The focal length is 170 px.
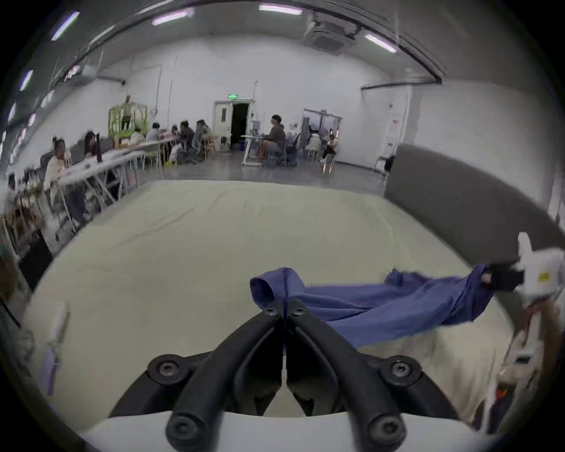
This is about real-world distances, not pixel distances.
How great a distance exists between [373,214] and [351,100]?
7.142 metres

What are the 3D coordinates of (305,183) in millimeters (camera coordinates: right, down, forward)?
(442, -849, 3214)

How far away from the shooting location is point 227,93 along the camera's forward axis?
15.374ft

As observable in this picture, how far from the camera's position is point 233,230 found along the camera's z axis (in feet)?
1.955

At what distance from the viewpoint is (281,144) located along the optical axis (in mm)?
3616

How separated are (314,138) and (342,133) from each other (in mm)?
1613

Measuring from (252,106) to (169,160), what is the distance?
3.711 m

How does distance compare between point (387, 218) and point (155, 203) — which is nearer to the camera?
point (155, 203)

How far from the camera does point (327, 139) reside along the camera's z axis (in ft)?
19.744

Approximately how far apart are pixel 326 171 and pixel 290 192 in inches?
166.18

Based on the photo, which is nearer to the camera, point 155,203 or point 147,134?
point 155,203

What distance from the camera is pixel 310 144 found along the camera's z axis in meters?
5.691

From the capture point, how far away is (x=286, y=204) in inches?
33.96

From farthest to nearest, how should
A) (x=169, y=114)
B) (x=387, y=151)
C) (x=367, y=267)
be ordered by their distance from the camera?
(x=387, y=151)
(x=169, y=114)
(x=367, y=267)

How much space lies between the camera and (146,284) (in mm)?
330

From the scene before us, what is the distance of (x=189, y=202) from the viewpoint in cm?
75.2

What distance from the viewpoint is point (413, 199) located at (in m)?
0.911

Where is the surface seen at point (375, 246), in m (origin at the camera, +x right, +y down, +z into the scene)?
(0.380, 0.083, 0.615)

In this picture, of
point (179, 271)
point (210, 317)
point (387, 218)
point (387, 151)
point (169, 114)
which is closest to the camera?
point (210, 317)

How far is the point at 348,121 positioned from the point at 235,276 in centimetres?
760.3

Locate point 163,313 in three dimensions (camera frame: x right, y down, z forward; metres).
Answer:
(-0.268, 0.196, 0.280)

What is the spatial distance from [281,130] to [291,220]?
3545 millimetres
